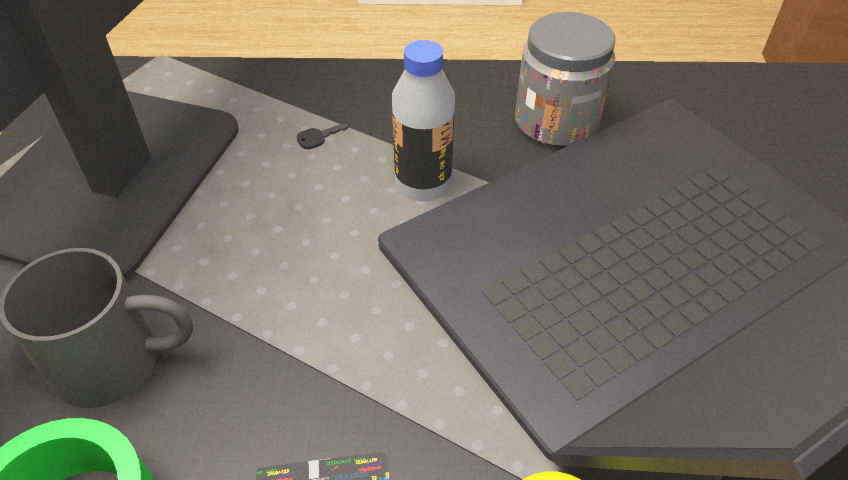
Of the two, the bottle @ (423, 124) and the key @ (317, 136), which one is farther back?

the key

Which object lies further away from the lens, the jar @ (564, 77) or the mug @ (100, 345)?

the jar

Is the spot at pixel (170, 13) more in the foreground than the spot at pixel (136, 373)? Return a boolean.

false

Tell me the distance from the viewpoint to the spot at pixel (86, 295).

around 521 millimeters

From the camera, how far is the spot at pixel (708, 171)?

around 642 millimeters

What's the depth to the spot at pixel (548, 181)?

around 634 millimeters

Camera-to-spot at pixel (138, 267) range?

around 580 millimeters

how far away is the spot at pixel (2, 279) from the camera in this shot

around 577 millimeters

